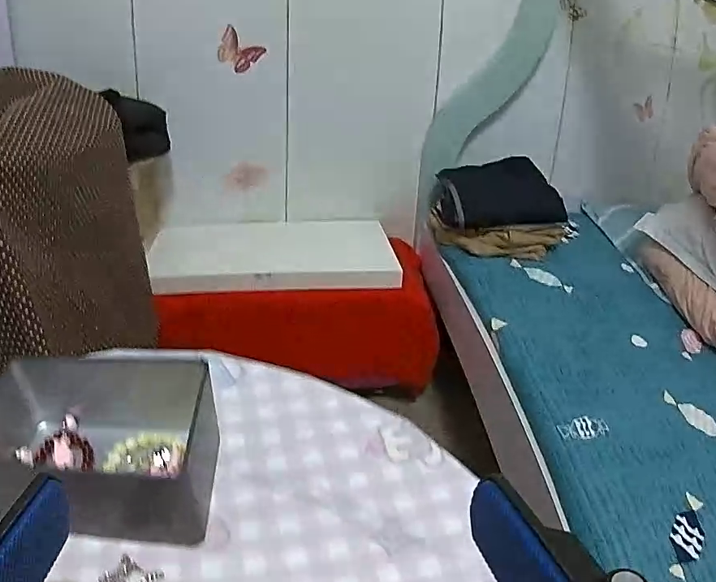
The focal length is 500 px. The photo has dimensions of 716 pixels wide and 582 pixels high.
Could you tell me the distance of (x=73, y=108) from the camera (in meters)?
0.781

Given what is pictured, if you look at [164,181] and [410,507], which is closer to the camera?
[410,507]

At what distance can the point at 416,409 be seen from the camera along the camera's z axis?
1324 mm

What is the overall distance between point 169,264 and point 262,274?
240 mm

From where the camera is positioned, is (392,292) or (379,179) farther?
(379,179)

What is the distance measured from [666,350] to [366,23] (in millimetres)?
1035

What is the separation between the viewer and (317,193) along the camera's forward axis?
137.8 centimetres

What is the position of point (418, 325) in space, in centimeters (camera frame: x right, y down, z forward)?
(14.8, 8.1, 121.6)

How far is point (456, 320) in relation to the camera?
1129 mm

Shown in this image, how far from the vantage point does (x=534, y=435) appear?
2.446ft

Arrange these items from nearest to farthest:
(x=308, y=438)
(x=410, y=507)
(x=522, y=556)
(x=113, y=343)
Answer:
(x=522, y=556)
(x=410, y=507)
(x=308, y=438)
(x=113, y=343)

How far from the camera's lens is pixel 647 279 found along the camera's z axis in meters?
1.188

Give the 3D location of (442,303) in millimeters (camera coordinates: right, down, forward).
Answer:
(210, 28, 1239)

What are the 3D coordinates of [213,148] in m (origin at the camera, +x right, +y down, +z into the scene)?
(-0.373, -0.389, 1.269)

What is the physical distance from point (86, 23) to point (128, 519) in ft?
4.164

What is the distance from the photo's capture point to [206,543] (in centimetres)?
25.0

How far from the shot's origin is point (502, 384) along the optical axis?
2.858 ft

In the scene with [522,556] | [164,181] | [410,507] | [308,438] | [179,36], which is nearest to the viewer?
[522,556]

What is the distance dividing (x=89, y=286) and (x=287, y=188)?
0.679 meters

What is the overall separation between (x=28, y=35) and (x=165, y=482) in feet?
4.370

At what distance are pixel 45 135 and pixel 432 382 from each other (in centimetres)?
115.3

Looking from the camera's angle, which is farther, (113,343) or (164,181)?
(164,181)

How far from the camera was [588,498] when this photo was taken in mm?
610
